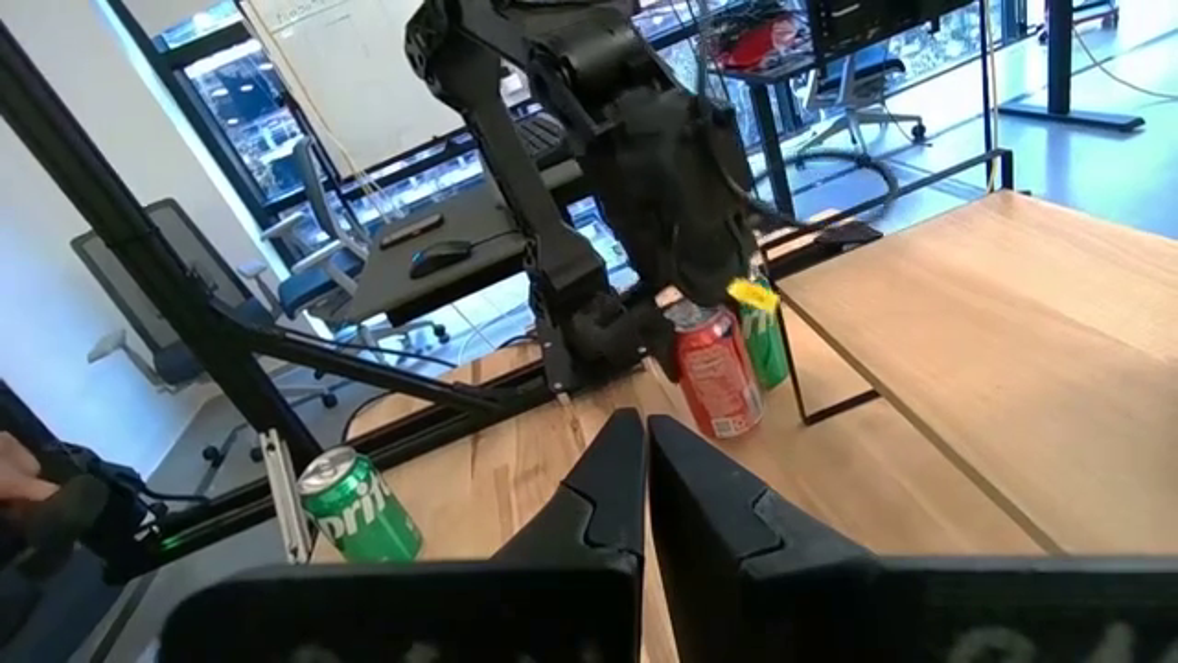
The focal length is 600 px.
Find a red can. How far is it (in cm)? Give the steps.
Pixel: (718, 380)
Edge pixels: (682, 377), (745, 357)
Size in pixels = √((745 − 682)² + (377 − 357)²) = 66 px
Real size ≈ 5.5 cm
Distance from the camera = focal length × real size / size in pixels = 600 × 5.5 / 66 = 50.0 cm
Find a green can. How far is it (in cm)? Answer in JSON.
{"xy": [354, 507], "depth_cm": 50.6}
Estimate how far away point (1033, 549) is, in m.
0.37
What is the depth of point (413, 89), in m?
2.93
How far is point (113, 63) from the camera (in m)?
2.75
